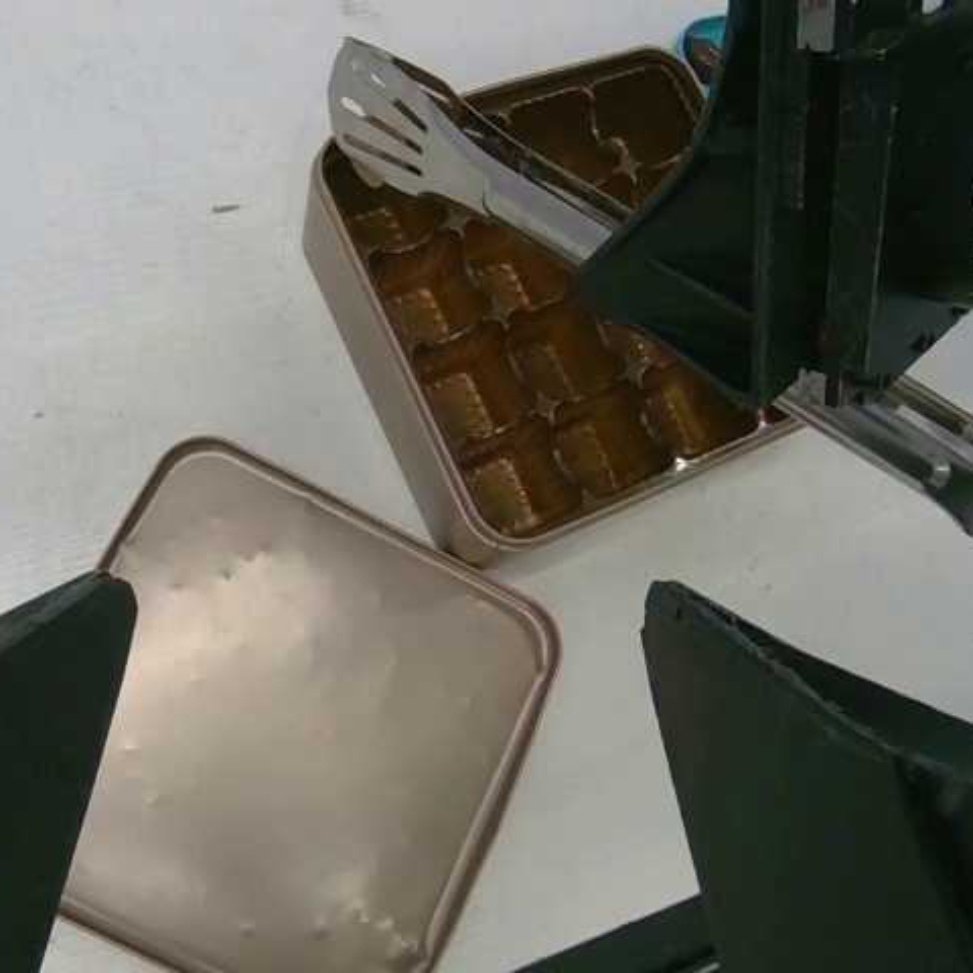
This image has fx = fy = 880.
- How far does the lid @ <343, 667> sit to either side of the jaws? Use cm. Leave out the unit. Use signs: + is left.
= 2.4
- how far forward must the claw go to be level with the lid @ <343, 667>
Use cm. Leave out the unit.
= 9.1
